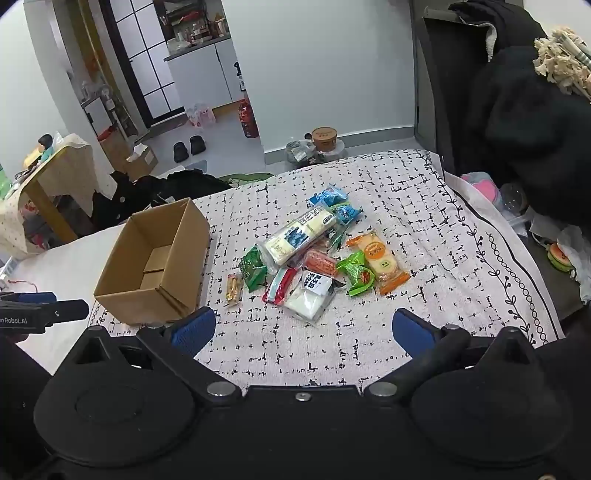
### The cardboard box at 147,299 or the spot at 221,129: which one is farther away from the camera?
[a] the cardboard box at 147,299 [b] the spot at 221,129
b

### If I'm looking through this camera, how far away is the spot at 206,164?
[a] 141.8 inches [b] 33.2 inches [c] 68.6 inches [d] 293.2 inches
c

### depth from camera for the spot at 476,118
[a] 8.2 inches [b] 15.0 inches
b

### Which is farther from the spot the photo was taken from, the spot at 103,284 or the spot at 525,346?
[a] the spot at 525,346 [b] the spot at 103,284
b

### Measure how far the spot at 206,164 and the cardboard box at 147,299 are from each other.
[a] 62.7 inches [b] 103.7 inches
a

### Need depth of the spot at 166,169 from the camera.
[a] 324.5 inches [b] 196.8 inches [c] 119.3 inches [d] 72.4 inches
d

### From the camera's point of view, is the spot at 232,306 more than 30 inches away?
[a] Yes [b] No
b

